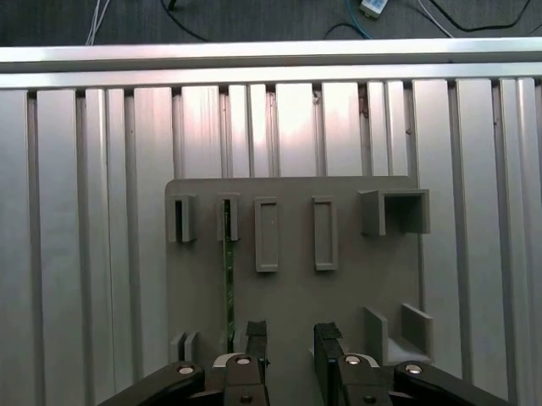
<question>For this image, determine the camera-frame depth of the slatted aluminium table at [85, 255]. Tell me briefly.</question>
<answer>Looks like 27.6cm.</answer>
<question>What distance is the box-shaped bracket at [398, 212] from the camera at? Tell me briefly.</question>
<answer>About 27.6cm from the camera.</answer>
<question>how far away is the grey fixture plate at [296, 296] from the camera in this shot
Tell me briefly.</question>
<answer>Maybe 27.3cm.</answer>
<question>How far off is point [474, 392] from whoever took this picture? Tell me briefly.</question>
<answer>Its depth is about 9.6cm.</answer>
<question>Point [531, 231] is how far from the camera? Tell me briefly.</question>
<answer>Maybe 29.0cm.</answer>
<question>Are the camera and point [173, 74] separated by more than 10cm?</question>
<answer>yes</answer>
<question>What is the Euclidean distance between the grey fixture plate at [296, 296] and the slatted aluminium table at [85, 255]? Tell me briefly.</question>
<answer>That's roughly 17.8cm.</answer>
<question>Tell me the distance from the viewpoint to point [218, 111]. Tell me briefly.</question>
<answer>28.2cm from the camera.</answer>
